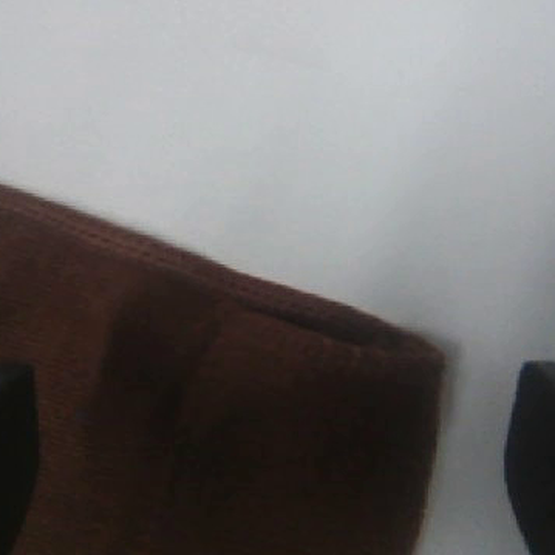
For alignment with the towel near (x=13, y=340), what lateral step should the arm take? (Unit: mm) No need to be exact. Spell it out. Left by fifty millimetres
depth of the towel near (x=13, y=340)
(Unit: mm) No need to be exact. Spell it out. One hundred fifty-one millimetres
